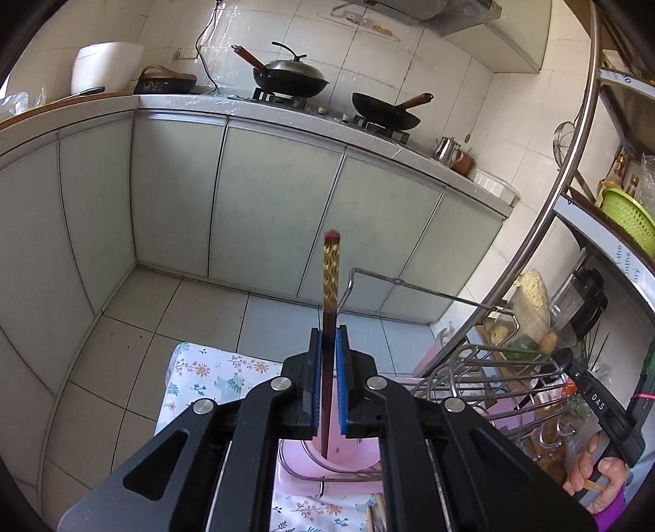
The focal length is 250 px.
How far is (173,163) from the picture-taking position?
0.693 m

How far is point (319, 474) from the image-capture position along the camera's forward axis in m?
0.176

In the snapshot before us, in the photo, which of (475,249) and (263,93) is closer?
(263,93)

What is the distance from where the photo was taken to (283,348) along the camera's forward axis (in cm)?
93.5

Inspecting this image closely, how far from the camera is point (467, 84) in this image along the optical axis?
0.995 meters

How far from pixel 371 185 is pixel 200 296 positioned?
0.819 metres

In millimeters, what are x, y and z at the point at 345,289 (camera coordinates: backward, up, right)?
(-1077, -81, 73)

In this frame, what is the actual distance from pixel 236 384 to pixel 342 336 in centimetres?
24.7

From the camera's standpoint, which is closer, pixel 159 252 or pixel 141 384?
pixel 141 384

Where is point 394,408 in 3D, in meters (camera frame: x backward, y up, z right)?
(-0.066, -0.042, 0.020)

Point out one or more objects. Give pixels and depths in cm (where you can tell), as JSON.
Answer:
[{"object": "dark red chopstick", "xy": [332, 278], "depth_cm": 10.7}, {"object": "floral cloth", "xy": [205, 381], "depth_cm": 27.3}, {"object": "pink tray", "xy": [352, 458]}, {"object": "chrome wire utensil rack", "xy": [487, 377]}]

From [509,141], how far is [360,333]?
3.996ft

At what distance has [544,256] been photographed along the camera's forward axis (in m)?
0.692

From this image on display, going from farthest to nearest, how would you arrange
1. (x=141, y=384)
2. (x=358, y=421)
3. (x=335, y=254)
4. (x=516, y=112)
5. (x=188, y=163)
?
1. (x=516, y=112)
2. (x=188, y=163)
3. (x=141, y=384)
4. (x=335, y=254)
5. (x=358, y=421)

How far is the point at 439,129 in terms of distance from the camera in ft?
3.852

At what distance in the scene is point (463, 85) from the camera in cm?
100.1

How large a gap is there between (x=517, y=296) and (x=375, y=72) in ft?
4.007

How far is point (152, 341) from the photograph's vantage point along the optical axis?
0.726 meters
